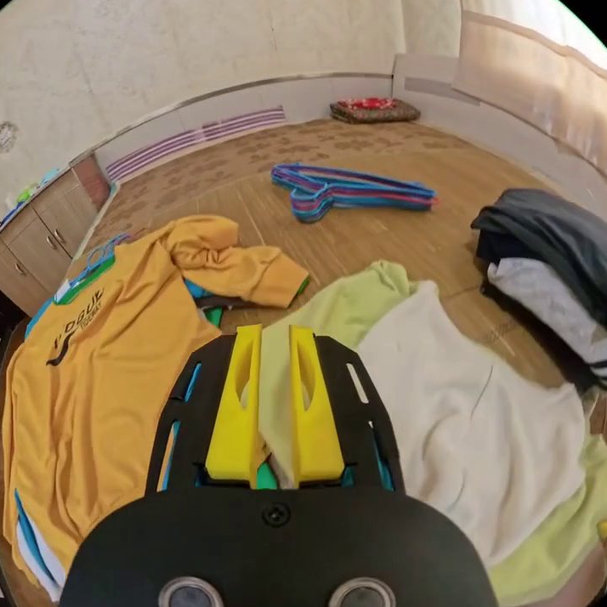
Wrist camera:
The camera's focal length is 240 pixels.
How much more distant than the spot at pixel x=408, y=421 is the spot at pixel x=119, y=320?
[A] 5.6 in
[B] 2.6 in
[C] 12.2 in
[B] 2.6 in

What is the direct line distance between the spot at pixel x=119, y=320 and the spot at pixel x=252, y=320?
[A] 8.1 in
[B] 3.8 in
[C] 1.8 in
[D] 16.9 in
[A] 8.1 in

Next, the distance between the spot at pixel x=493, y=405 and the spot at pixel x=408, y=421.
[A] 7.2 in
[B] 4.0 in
[B] 4.0 in

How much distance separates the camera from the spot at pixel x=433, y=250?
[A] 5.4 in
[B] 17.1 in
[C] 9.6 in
[B] 17.1 in

